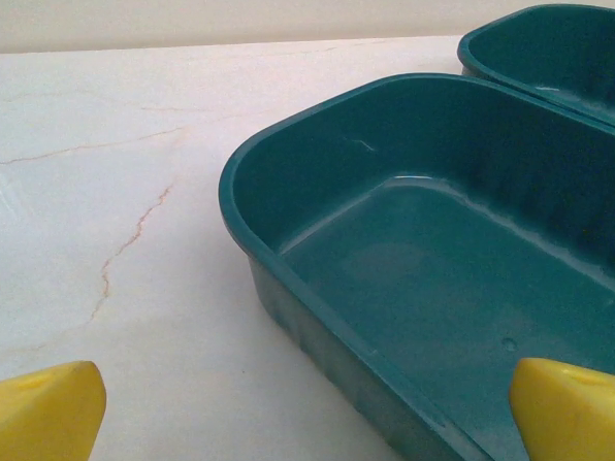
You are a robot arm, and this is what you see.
[request] Please report the distance between the lens and the spot at pixel <81, 15>.
[reply] Around 374mm.
[request] How far does the camera sit from the spot at pixel <497, 39>?
[reply] 279mm from the camera.
[request] Is the spot at pixel <314, 183> in front of the spot at pixel <468, 412>, as seen from the camera? Write 1 for yes and 0 for no.
[reply] 0
[request] The spot at pixel <198, 204> vs the spot at pixel <544, 428>: is the first one nearer the camera? Write 1 for yes and 0 for no.
[reply] 0
[request] depth from camera for the spot at pixel <171, 271>
[reply] That's 203mm.
